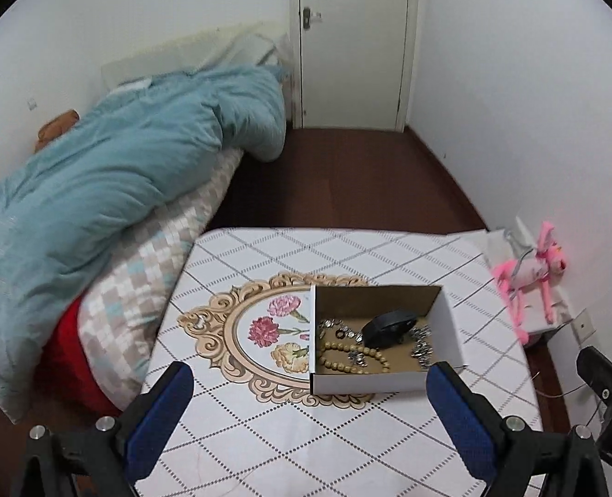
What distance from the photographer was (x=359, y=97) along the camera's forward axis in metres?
2.037

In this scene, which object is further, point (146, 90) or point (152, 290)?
point (146, 90)

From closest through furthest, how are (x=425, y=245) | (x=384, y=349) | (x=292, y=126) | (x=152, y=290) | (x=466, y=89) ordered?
(x=384, y=349), (x=152, y=290), (x=425, y=245), (x=466, y=89), (x=292, y=126)

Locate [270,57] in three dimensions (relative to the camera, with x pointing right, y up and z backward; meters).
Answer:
(-0.246, 1.368, -1.669)

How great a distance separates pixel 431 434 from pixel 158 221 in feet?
1.986

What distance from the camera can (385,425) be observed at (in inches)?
10.98

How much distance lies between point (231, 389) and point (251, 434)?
0.065 meters

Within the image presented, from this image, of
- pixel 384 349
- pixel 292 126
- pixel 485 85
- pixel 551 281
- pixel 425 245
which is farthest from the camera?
pixel 292 126

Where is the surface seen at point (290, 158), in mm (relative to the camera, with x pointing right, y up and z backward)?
(-98, 587, -1777)

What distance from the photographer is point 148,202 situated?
474mm

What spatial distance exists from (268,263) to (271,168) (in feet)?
4.284

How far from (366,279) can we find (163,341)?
0.331 metres

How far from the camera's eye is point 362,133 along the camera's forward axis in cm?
214.3

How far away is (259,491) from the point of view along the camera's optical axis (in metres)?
0.222

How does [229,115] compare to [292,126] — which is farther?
[292,126]

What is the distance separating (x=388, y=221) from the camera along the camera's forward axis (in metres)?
1.290

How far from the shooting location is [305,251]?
19.55 inches

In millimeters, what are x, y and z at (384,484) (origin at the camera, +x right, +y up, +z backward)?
(89, -259, -224)

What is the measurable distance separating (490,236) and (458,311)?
64.6 cm

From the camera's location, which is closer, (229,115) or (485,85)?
(229,115)

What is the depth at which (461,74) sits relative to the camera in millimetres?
1174

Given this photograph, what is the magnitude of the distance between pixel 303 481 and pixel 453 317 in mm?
264

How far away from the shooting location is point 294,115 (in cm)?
216.2
